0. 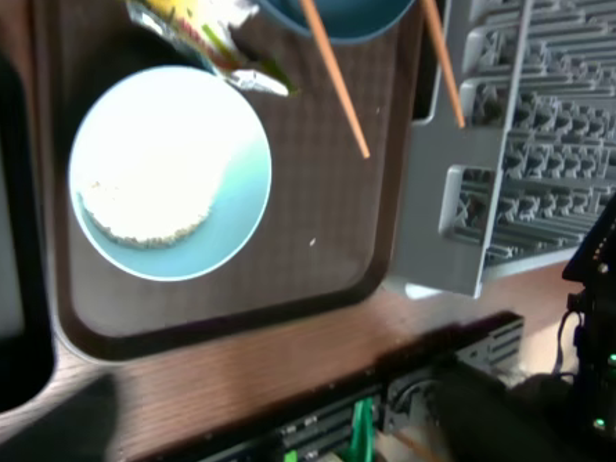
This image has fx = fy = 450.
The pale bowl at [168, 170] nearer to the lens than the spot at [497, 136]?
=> Yes.
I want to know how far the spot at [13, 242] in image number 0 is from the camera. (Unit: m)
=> 0.242 m.
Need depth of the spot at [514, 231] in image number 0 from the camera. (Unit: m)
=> 0.553 m.
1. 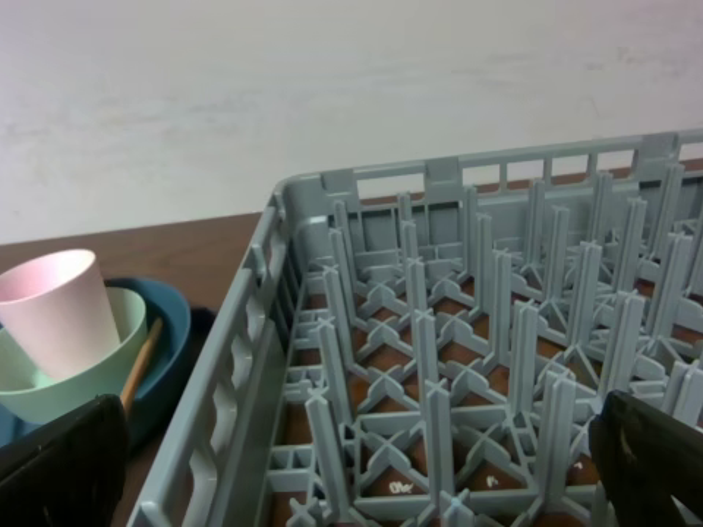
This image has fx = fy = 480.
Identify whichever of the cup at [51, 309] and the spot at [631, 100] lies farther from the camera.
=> The spot at [631, 100].
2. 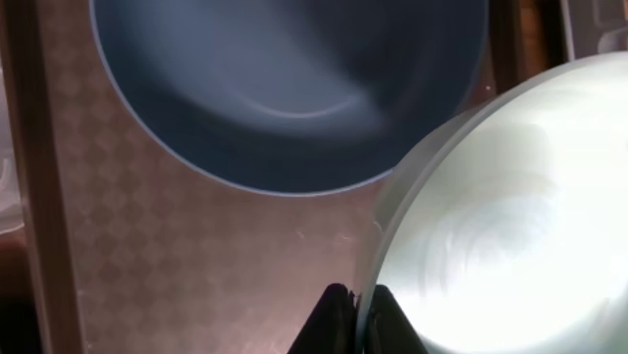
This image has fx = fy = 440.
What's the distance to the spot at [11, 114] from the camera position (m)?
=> 0.255 m.
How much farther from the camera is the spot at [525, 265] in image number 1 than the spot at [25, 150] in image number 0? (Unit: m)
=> 0.184 m.
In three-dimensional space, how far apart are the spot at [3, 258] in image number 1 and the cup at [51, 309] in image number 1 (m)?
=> 0.383 m.
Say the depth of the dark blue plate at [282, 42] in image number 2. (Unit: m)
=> 0.266 m.
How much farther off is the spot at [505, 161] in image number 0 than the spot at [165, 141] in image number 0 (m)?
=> 0.261 m.
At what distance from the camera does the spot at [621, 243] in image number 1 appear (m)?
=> 0.372 m.
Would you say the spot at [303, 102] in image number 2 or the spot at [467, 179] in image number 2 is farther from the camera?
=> The spot at [303, 102] in image number 2.
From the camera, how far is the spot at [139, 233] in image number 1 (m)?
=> 0.615 m.
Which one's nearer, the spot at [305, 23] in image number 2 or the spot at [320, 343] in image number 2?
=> The spot at [320, 343] in image number 2.
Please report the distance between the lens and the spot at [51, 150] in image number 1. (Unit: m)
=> 0.581 m.
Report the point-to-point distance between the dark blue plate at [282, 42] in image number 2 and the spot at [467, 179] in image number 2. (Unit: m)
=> 0.179 m.
